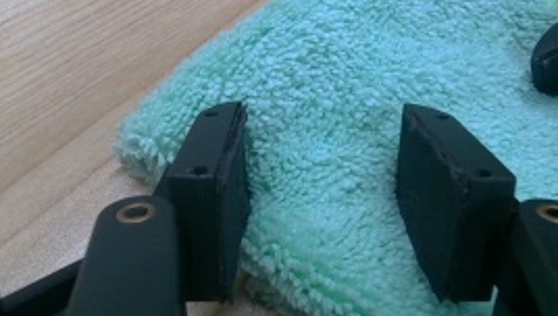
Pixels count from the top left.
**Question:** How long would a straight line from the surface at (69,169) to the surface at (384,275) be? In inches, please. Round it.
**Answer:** I'd say 3 in.

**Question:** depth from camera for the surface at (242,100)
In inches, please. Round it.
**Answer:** 4 in or so.

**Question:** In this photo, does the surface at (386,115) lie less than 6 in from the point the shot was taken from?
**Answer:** yes

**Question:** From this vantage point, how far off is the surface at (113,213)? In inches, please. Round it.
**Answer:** Around 3 in.

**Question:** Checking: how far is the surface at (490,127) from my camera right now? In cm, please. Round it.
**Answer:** It's about 11 cm away.

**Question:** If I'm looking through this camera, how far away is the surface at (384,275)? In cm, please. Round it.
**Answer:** Roughly 9 cm.

